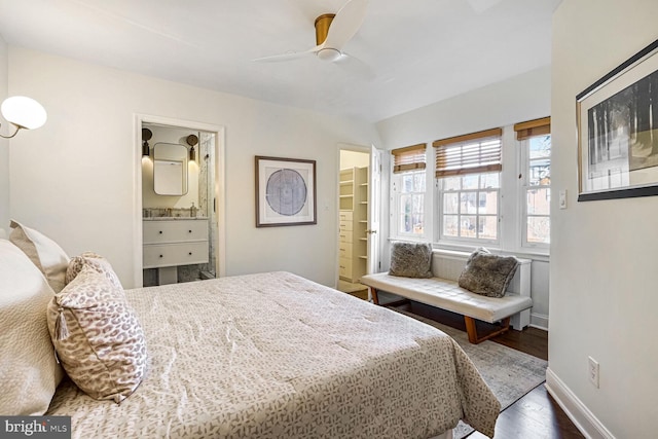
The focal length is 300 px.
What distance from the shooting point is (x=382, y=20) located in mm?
2090

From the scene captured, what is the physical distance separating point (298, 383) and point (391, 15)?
2257 mm

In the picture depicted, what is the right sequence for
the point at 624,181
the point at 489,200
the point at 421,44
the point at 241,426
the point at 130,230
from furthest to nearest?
the point at 489,200 > the point at 130,230 > the point at 421,44 > the point at 624,181 > the point at 241,426

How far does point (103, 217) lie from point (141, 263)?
54 cm

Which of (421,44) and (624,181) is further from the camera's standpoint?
(421,44)

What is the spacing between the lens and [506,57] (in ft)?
8.93

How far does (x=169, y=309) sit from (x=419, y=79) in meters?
3.08

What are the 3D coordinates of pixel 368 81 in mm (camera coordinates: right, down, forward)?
(416, -1447, 3162)

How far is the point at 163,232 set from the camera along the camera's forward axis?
4.00 m

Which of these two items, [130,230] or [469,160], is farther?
[469,160]

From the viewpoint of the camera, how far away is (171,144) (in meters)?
4.61

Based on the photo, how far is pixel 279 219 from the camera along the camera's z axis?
3791mm

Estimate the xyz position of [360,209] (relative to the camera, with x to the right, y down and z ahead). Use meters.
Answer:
(0.53, -0.17, 5.10)

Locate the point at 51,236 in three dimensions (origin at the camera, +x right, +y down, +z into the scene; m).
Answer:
(-2.38, 0.15, 2.59)

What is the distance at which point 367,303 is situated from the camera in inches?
74.2

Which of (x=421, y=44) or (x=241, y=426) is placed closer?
(x=241, y=426)

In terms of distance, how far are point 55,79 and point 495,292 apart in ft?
14.5

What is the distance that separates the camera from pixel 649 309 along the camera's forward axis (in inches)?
47.6

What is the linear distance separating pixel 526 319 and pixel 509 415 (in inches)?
63.3

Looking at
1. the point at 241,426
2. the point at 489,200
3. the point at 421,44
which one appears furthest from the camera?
the point at 489,200

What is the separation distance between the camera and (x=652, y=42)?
1197 millimetres

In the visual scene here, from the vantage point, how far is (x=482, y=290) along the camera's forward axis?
9.87 feet

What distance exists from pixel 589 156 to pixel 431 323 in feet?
7.20
